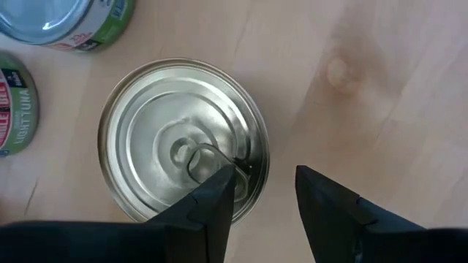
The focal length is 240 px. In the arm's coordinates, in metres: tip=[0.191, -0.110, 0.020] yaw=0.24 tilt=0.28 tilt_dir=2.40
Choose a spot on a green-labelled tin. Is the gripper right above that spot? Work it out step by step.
Green-labelled tin: at (18, 93)
Where the gripper would land: (257, 175)
Error right in the image ≈ -0.155 m
Error up in the image ≈ 0.040 m
Image right, in the arm's axes = (cos(yaw), sin(yaw)) = (cos(0.24), sin(0.24)) = (0.971, 0.238)
Image up, in the arm's axes = (-sin(yaw), cos(yaw)) = (-0.238, 0.971)
Move = error right × image right + error up × image up = -0.155 × (0.971, 0.238) + 0.040 × (-0.238, 0.971) = (-0.160, 0.002) m
New position = tip + move = (0.191, -0.110) + (-0.160, 0.002) = (0.031, -0.108) m
Distance to move = √((-0.160)² + 0.002²) = 0.160 m
Lined up (within 0.02 m)? 0.160 ≥ 0.02, so no
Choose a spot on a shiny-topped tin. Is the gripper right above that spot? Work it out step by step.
Shiny-topped tin: at (183, 125)
Where the gripper would land: (257, 175)
Error right in the image ≈ -0.032 m
Error up in the image ≈ 0.024 m
Image right, in the arm's axes = (cos(yaw), sin(yaw)) = (cos(0.24), sin(0.24)) = (0.971, 0.238)
Image up, in the arm's axes = (-sin(yaw), cos(yaw)) = (-0.238, 0.971)
Move = error right × image right + error up × image up = -0.032 × (0.971, 0.238) + 0.024 × (-0.238, 0.971) = (-0.037, 0.016) m
New position = tip + move = (0.191, -0.110) + (-0.037, 0.016) = (0.154, -0.094) m
Distance to move = √((-0.037)² + 0.016²) = 0.040 m
Lined up (within 0.02 m)? 0.040 ≥ 0.02, so no
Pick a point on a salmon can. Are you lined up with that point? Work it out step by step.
Salmon can: at (63, 25)
Where the gripper would land: (257, 175)
Error right in the image ≈ -0.099 m
Error up in the image ≈ 0.074 m
Image right, in the arm's axes = (cos(yaw), sin(yaw)) = (cos(0.24), sin(0.24)) = (0.971, 0.238)
Image up, in the arm's axes = (-sin(yaw), cos(yaw)) = (-0.238, 0.971)
Move = error right × image right + error up × image up = -0.099 × (0.971, 0.238) + 0.074 × (-0.238, 0.971) = (-0.114, 0.048) m
New position = tip + move = (0.191, -0.110) + (-0.114, 0.048) = (0.077, -0.062) m
Distance to move = √((-0.114)² + 0.048²) = 0.124 m
Lined up (within 0.02 m)? 0.124 ≥ 0.02, so no
